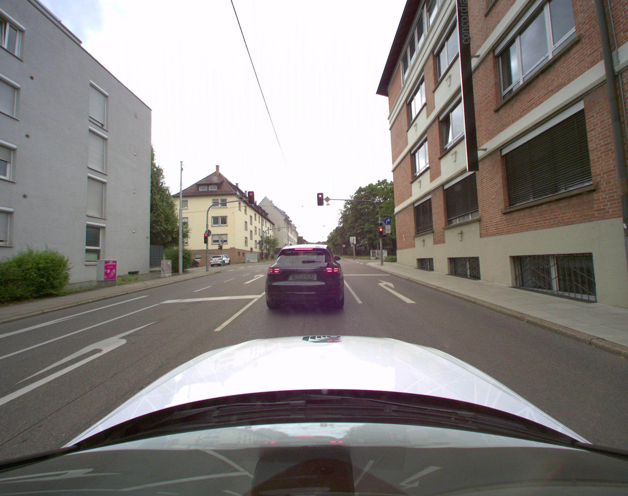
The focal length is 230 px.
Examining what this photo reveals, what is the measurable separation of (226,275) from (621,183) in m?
17.0

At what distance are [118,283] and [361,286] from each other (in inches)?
502

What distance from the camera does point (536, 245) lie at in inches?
275

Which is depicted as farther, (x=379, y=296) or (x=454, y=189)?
(x=454, y=189)

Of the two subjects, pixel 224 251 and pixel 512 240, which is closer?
pixel 512 240

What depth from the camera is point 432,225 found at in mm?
13801

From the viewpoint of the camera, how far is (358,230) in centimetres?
4056

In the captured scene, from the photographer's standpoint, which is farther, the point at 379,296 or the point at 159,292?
the point at 159,292

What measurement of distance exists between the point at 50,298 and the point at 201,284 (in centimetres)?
515

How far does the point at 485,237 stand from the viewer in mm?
9162

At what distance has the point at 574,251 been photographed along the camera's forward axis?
5958 mm

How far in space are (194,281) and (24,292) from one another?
6.38 metres

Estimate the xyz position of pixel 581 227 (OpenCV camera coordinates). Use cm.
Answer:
(647, -46, 579)

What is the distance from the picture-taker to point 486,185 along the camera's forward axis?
9.01 metres

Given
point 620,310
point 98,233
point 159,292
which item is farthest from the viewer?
point 98,233

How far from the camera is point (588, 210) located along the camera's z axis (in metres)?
5.64

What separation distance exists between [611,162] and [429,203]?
9063mm

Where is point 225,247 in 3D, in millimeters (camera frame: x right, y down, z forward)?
(-14731, 103, 37475)

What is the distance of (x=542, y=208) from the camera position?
681 centimetres

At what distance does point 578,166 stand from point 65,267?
56.6 feet

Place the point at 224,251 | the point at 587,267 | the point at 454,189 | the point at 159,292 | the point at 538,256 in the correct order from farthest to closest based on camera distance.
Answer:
the point at 224,251 > the point at 454,189 > the point at 159,292 > the point at 538,256 > the point at 587,267

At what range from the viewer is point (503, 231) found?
8246 millimetres

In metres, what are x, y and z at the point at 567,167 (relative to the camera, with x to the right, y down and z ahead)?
(6.54, -2.05, 6.17)
